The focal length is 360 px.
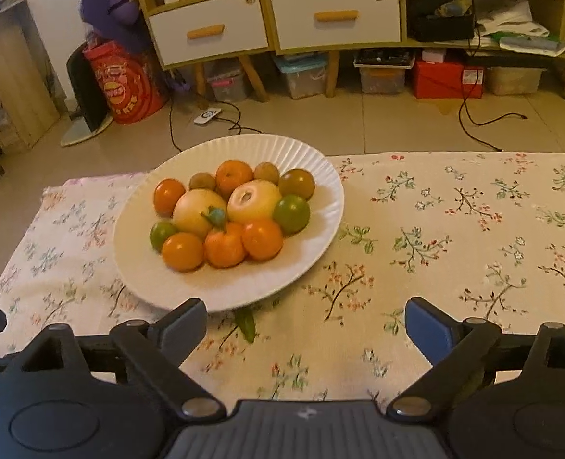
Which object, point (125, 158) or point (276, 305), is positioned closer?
point (276, 305)

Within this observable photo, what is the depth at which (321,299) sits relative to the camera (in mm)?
269

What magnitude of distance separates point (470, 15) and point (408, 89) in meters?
0.347

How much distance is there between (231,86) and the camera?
3.757ft

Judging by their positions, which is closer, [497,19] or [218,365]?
[218,365]

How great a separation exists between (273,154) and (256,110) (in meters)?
0.840

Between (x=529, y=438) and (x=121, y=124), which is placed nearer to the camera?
(x=529, y=438)

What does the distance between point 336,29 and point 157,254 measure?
883 mm

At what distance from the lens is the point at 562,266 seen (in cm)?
23.5

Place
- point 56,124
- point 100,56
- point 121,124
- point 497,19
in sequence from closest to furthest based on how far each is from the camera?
1. point 497,19
2. point 100,56
3. point 121,124
4. point 56,124

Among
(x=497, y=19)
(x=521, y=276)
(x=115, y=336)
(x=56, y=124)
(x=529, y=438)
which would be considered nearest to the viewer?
(x=529, y=438)

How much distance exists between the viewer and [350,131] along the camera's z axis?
96.4 cm

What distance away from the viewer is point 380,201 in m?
0.326

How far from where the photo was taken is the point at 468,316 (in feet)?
0.762

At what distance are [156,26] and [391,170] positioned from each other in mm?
973

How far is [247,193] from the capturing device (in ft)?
1.011

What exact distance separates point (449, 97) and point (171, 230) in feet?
3.352

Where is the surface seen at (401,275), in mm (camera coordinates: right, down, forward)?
(93, 37, 268)

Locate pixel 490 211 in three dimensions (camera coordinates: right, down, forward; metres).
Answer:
(0.192, -0.016, 0.291)

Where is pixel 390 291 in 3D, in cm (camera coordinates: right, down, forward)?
(8.2, 4.7, 26.2)

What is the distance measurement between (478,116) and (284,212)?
91.5cm

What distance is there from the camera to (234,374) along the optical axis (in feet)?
0.804

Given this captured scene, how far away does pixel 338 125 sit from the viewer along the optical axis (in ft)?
3.260
